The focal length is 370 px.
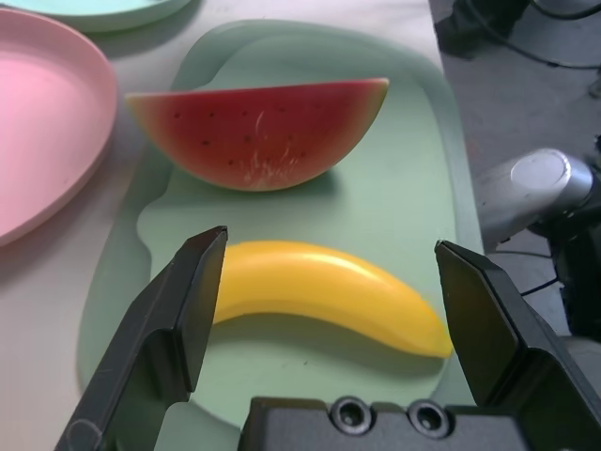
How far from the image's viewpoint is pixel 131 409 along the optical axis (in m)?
0.070

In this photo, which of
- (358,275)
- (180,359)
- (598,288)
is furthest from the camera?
(598,288)

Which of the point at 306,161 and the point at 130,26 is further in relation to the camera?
the point at 130,26

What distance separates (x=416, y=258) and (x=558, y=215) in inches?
13.65

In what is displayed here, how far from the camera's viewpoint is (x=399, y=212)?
23.4 cm

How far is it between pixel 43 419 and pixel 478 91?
1.446 m

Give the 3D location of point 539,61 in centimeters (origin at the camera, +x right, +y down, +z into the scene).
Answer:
(89.6, -62.0, 137.7)

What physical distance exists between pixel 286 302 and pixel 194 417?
0.070 metres

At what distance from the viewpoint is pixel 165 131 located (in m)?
0.177

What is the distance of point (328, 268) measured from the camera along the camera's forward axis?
168 millimetres

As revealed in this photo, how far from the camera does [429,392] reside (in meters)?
0.180

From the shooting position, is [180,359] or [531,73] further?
[531,73]

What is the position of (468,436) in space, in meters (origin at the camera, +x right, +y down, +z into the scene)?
(0.026, 0.033, 0.058)

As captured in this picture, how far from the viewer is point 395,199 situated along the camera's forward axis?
239 mm

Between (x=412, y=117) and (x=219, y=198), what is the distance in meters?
0.157

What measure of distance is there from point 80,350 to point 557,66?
1.723 m

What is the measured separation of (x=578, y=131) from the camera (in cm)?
119.9

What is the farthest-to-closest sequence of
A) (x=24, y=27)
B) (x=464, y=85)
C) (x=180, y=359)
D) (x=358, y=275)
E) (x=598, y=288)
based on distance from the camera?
1. (x=464, y=85)
2. (x=598, y=288)
3. (x=24, y=27)
4. (x=358, y=275)
5. (x=180, y=359)

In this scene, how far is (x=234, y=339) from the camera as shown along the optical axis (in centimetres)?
18.8

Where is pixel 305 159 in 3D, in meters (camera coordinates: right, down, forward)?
(0.003, -0.037, 0.200)

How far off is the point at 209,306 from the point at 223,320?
87mm

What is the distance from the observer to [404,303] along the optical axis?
169 millimetres

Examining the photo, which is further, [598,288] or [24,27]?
[598,288]
